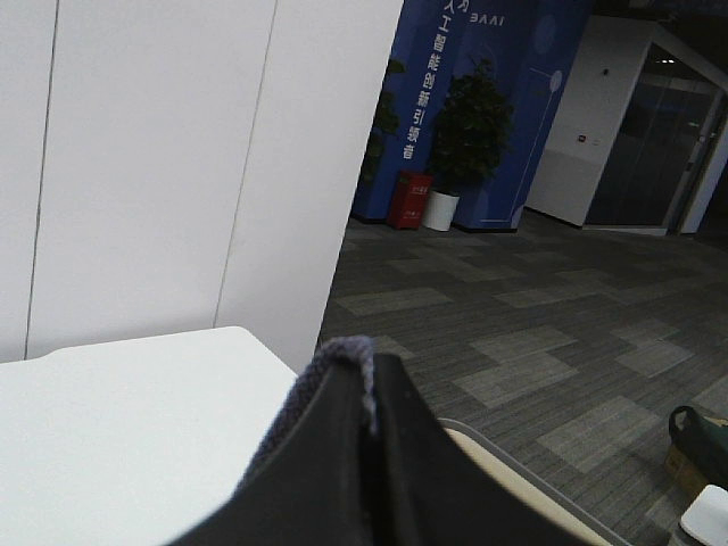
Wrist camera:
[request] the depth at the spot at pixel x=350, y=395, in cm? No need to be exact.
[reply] 10 cm
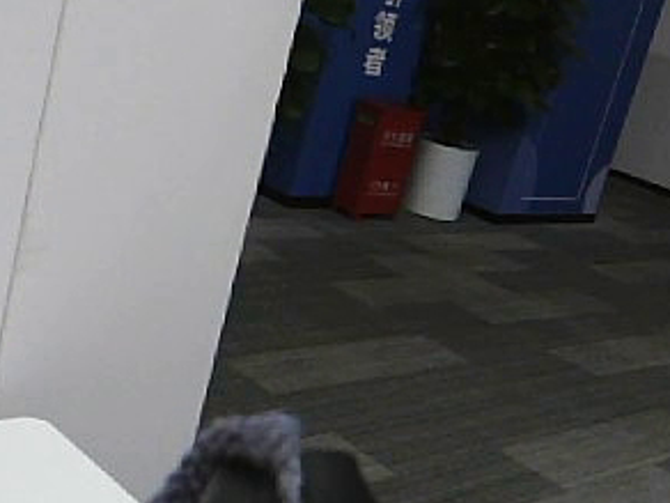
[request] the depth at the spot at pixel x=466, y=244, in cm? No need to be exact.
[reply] 557 cm
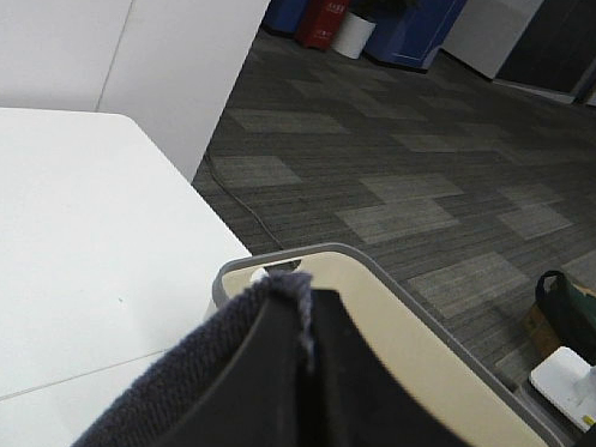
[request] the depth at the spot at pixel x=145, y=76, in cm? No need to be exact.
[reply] 132 cm
